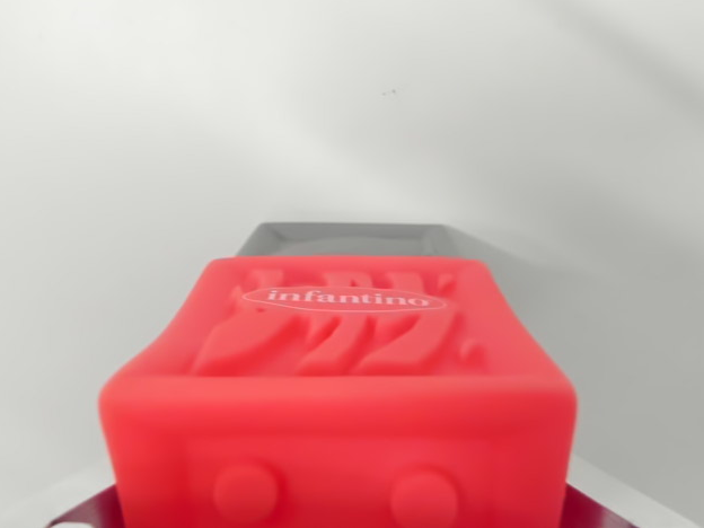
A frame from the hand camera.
What distance separates point (389, 29) from the camera? Answer in a sentence. From where the picture was taken, point (389, 29) is about 5.8 inches away.
Say which is more distant from the camera: point (476, 412) or point (659, 499). Answer in a sentence. For point (476, 412) versus point (659, 499), the deeper object is point (659, 499).
distance camera point (104, 195)
Answer in a sentence. The camera is separated from point (104, 195) by 6.4 inches.
